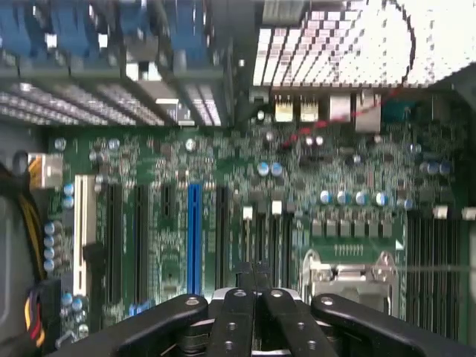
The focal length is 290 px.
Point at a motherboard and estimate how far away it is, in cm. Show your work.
Pixel: (184, 204)
Edge pixels: (46, 233), (457, 207)
Apparent size = sqrt((457 - 46)^2 + (233 - 207)^2) = 412 px
Actual size ≈ 30.2 cm
Distance = focal length * actual size / apparent size = 290 * 30.2 / 412 = 21.3 cm
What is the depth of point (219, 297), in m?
0.110
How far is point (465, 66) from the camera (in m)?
0.150
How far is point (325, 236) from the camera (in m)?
0.221
